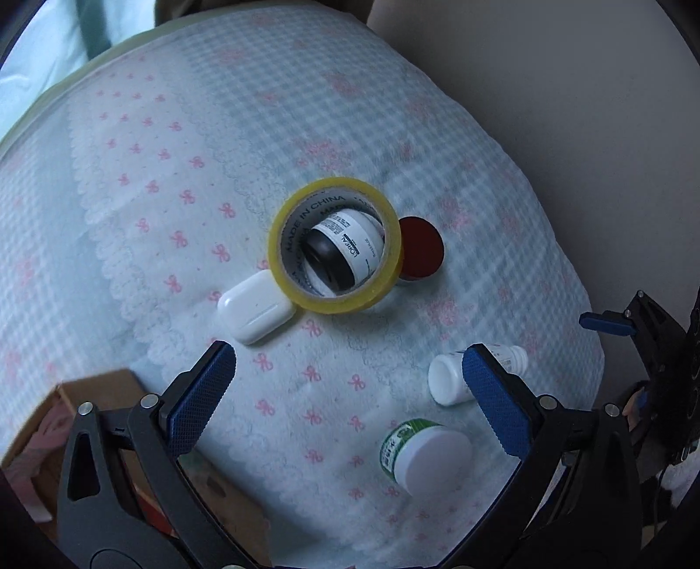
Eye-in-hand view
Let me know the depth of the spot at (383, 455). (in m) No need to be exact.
The spot at (383, 455) sits about 0.19 meters away.
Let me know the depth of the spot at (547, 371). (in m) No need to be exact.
Around 0.28 meters.
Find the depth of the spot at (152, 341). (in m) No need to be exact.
Around 0.17 meters.
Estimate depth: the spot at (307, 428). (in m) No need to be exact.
0.19 meters.
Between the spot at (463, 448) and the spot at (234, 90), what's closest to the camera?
The closer one is the spot at (463, 448).
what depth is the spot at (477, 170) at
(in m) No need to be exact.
The depth is 0.32 meters.
